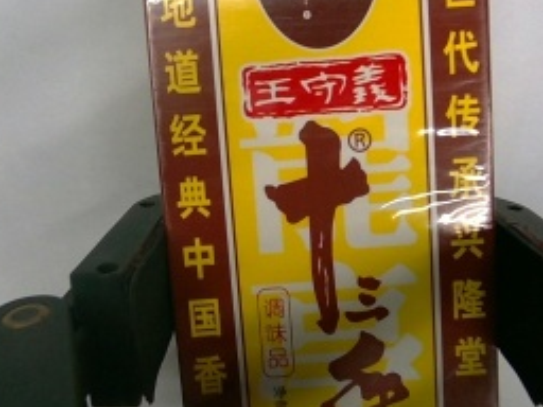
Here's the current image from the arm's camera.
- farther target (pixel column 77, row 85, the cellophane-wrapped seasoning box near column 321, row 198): pixel column 77, row 85
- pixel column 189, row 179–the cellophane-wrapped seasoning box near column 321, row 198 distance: 21 millimetres
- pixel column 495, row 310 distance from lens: 74 millimetres
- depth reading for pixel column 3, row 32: 105 millimetres
